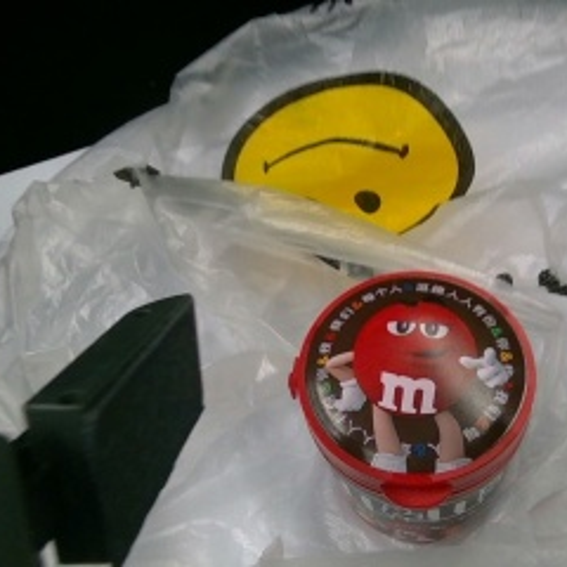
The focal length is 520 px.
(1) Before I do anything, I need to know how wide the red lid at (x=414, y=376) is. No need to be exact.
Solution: 6 cm
